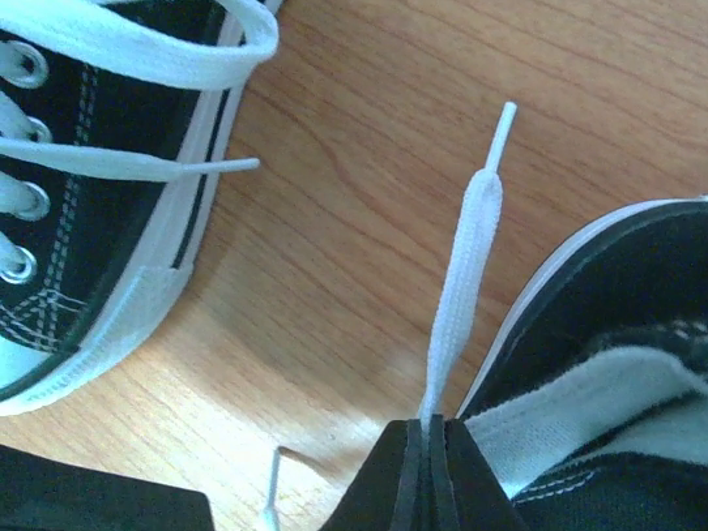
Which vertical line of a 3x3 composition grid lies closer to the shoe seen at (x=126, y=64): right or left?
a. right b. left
b

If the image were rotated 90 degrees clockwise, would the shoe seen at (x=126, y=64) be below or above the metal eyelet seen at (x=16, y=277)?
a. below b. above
a

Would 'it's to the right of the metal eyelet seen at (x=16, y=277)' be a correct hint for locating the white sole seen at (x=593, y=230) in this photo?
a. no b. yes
b

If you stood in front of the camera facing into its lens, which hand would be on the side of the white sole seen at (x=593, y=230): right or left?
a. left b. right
a

